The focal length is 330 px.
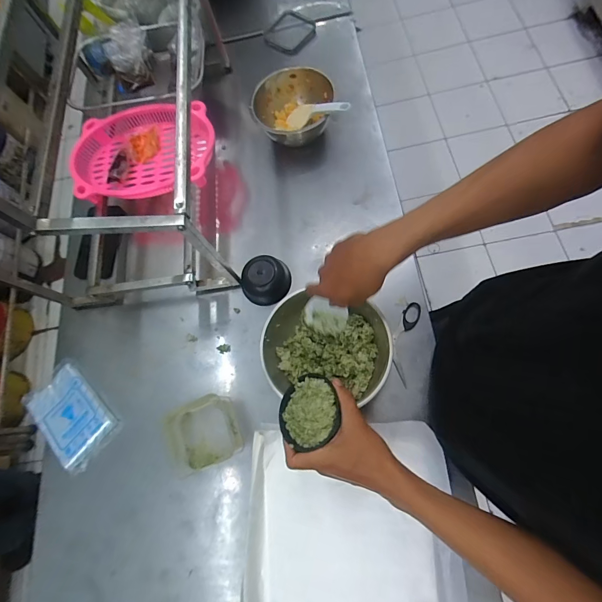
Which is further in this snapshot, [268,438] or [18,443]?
[18,443]

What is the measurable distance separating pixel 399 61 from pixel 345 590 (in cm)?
225.4

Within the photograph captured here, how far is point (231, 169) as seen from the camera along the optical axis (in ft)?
2.488

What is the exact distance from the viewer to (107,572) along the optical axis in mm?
505

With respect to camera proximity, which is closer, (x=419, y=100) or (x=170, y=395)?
(x=170, y=395)

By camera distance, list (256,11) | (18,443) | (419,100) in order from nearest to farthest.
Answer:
(256,11)
(18,443)
(419,100)

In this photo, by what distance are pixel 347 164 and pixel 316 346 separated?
0.386 m

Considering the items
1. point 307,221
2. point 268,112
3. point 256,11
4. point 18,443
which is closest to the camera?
point 307,221

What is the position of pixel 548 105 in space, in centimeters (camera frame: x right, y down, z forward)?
(116.5, -91.9, 157.3)

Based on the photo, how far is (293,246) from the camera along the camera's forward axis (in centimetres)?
64.2

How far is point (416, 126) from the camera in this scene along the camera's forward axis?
1.692 meters

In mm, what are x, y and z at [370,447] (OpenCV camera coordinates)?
(80, 169, 384)

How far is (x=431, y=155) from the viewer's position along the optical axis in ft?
5.435

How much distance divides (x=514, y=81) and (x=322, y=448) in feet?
6.899

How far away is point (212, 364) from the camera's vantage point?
1.923ft

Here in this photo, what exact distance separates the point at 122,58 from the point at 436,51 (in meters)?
1.768

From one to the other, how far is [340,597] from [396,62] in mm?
2259

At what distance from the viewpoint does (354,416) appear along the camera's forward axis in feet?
1.302

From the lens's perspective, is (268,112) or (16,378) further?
(16,378)

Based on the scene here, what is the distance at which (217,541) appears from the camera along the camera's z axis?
50.4 cm

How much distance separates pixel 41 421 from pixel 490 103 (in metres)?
2.139

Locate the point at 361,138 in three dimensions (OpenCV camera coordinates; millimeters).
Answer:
(127, -341, 699)

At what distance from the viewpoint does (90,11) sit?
72.6 centimetres
